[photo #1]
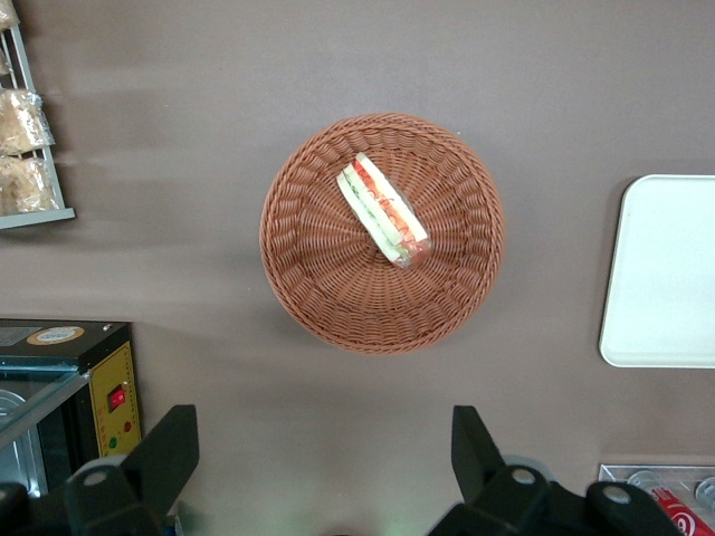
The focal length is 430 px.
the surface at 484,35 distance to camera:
515 millimeters
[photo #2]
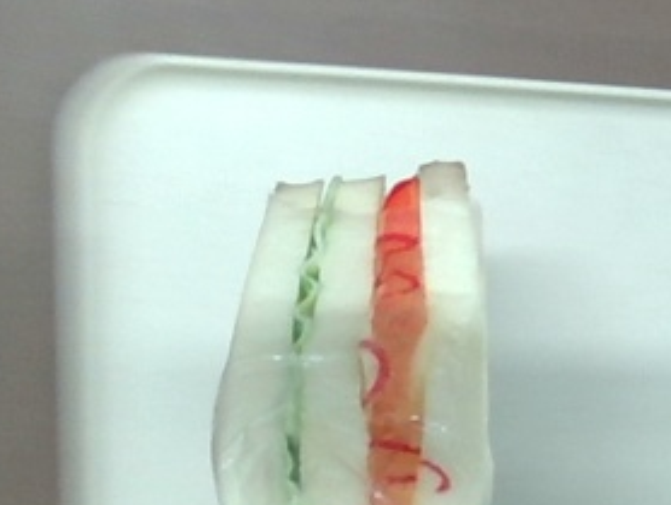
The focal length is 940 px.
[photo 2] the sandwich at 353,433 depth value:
154 millimeters
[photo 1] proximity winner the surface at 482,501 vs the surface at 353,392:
The surface at 482,501
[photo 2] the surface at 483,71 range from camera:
358 millimeters
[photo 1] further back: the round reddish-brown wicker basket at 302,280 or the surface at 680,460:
The surface at 680,460
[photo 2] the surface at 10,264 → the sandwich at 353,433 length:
245 millimeters
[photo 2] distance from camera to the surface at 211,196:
360 millimeters
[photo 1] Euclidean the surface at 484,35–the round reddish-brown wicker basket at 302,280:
374 millimeters
